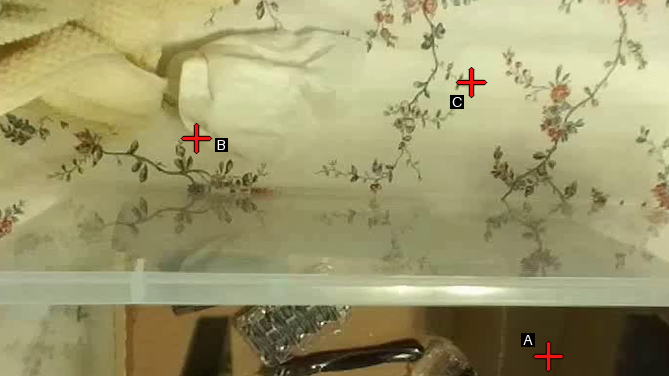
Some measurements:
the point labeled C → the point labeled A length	24.5 centimeters.
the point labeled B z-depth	51.0 centimeters.
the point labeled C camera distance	56.0 centimeters.
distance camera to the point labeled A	61.9 centimeters.
